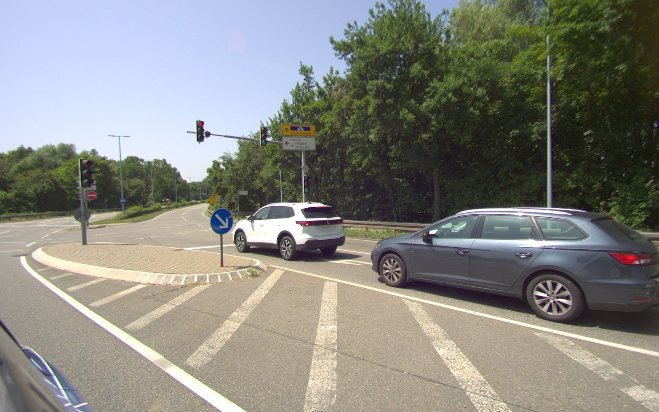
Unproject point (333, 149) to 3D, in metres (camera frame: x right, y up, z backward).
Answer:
(0.68, 3.99, -25.21)

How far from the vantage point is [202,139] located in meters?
19.1

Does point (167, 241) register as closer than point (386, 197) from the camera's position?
Yes

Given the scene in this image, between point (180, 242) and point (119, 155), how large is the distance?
1320 inches

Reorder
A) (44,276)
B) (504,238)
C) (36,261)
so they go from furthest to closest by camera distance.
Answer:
(36,261) > (44,276) > (504,238)

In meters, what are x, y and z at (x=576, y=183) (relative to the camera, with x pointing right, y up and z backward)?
(9.80, 0.81, -13.33)

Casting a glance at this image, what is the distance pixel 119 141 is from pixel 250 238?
39383mm

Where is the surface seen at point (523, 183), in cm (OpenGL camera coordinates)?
(869, 92, -1494)

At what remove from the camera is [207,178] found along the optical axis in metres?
60.8

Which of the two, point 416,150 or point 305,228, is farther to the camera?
point 416,150

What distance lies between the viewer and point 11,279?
769 centimetres

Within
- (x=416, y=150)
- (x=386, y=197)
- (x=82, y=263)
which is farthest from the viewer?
(x=386, y=197)

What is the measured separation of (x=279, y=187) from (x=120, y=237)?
1683 cm

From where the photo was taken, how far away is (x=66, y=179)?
245ft

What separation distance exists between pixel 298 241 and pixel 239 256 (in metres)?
1.70

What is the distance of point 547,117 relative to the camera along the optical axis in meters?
14.0

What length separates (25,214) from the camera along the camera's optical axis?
48279 millimetres

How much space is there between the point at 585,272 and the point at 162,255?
386 inches

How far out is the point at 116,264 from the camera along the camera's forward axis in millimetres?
8408

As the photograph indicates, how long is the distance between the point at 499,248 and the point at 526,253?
0.36 metres

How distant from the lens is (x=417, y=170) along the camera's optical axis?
2164 centimetres

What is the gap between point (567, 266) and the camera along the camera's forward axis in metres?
4.25
